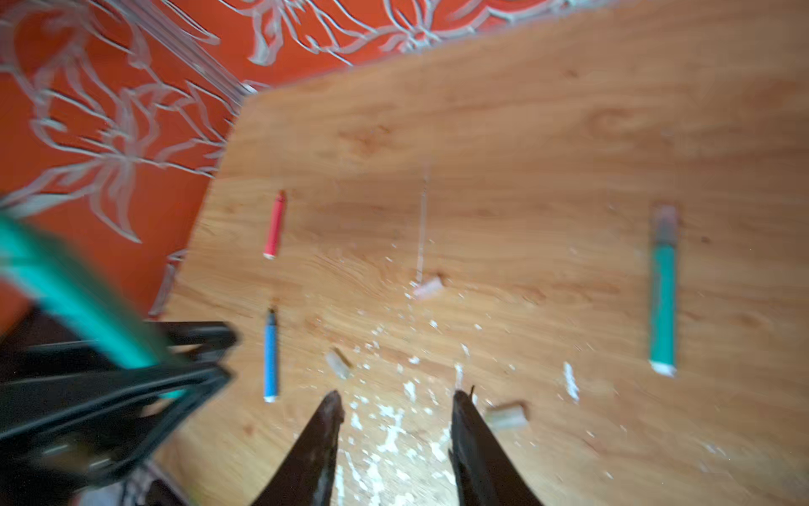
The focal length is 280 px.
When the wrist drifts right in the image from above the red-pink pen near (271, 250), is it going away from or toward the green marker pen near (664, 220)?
toward

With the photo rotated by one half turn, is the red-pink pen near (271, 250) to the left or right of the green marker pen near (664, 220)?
right

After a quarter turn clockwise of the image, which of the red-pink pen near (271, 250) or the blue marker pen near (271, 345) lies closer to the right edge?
the red-pink pen

